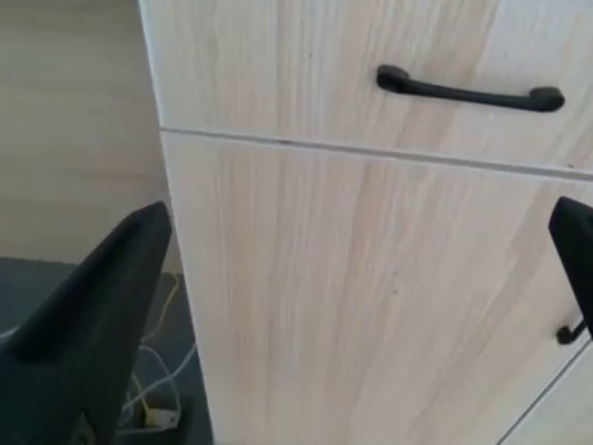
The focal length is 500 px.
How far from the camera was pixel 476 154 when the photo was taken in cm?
39.2

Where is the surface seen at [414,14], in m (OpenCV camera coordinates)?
(0.075, -0.132, 0.314)

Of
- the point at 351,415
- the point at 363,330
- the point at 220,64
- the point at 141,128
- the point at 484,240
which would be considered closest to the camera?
the point at 220,64

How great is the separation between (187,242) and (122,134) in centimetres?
65.6

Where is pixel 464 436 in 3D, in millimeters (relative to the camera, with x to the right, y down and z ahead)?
(293, 374, 835)

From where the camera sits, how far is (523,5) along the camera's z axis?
30.5 cm

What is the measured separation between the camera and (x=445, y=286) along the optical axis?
52.2 centimetres

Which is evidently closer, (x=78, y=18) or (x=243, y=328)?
(x=243, y=328)

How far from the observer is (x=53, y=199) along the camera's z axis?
1211mm

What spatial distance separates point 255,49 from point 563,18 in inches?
7.93

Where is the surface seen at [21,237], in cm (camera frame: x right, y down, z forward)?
(-70.7, 4.0, 131.5)

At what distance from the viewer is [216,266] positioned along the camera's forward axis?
0.52 meters

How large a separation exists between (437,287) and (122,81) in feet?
2.45

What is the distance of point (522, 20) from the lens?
31.2 cm

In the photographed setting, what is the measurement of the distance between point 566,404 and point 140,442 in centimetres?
85.6

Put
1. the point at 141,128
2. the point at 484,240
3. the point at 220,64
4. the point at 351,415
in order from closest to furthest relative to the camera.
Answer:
the point at 220,64, the point at 484,240, the point at 351,415, the point at 141,128

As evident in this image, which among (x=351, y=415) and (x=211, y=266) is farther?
(x=351, y=415)

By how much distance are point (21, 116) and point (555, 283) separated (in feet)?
3.39

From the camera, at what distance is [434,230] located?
0.46m

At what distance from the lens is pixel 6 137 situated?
1.09 meters

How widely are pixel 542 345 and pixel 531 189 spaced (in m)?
0.28

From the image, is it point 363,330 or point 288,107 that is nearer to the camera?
point 288,107

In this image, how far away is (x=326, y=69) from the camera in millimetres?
346
